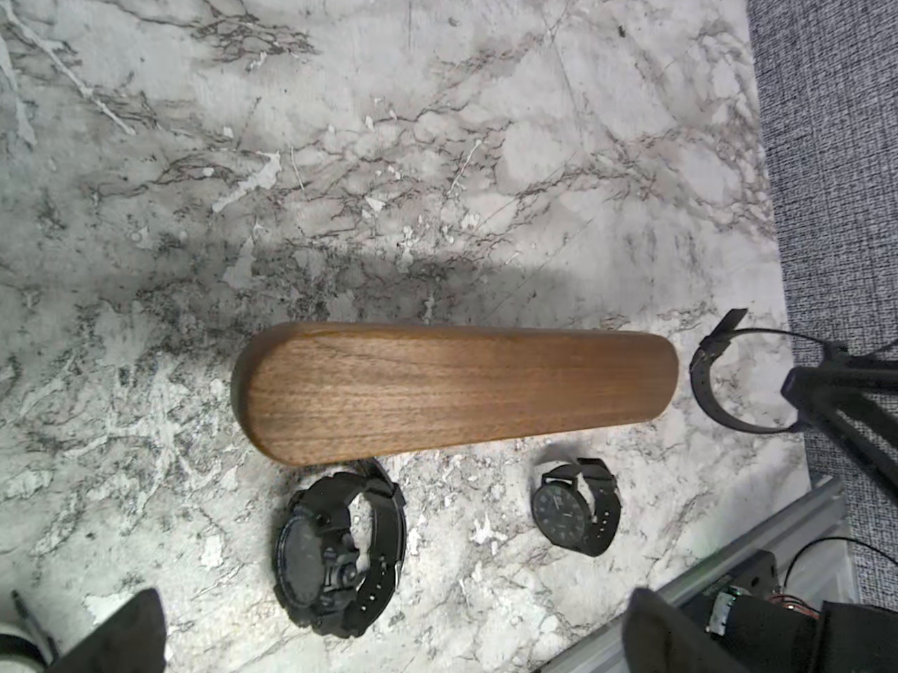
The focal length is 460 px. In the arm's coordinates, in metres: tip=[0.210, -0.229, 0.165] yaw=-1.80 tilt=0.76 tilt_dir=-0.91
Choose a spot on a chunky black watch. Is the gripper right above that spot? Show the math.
Chunky black watch: at (332, 600)
Spot straight below the gripper: (226, 486)
Error right in the picture ≈ 0.034 m
Error up in the picture ≈ -0.039 m
Picture right, in the arm's axes = (cos(yaw), sin(yaw)) = (cos(-1.80), sin(-1.80)) = (-0.227, -0.974)
Picture up, in the arm's axes = (-sin(yaw), cos(yaw)) = (0.974, -0.227)
Move = error right · picture right + error up · picture up = 0.034 · (-0.227, -0.974) + (-0.039) · (0.974, -0.227) = (-0.046, -0.024) m
New position = tip + move = (0.210, -0.229) + (-0.046, -0.024) = (0.164, -0.253) m
Distance to move = √((-0.046)² + (-0.024)²) = 0.052 m
Lined up (within 0.02 m)? 0.052 ≥ 0.02, so no
